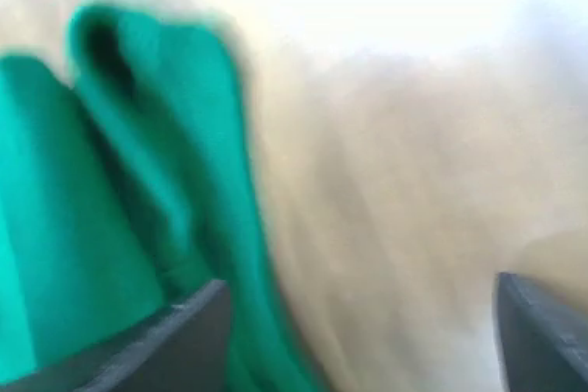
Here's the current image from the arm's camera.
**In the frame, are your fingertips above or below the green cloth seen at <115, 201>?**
below

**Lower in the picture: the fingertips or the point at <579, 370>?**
the point at <579, 370>

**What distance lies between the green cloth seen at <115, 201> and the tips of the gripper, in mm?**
96

